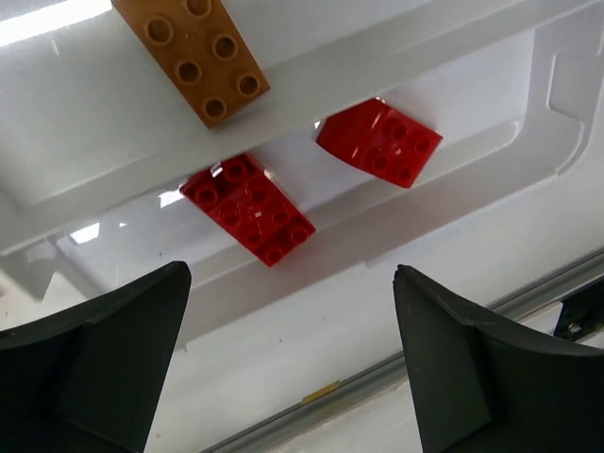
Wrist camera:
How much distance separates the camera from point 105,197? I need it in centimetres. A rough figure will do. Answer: About 15 cm
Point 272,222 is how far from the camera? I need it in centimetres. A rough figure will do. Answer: About 18 cm
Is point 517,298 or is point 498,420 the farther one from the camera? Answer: Point 517,298
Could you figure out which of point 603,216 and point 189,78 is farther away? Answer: Point 603,216
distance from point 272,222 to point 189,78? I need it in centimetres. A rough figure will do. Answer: About 7 cm
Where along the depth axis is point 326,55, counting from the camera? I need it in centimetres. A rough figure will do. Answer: About 16 cm
